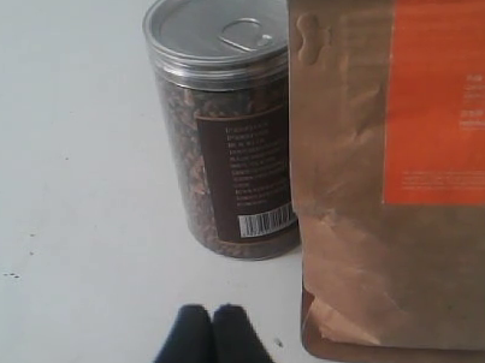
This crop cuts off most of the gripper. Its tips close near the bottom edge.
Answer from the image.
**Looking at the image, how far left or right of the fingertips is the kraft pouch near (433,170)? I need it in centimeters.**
About 7.4 cm to the right.

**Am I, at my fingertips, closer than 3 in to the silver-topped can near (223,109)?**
No

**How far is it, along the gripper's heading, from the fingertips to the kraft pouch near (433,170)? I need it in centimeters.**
Estimated 8.3 cm.

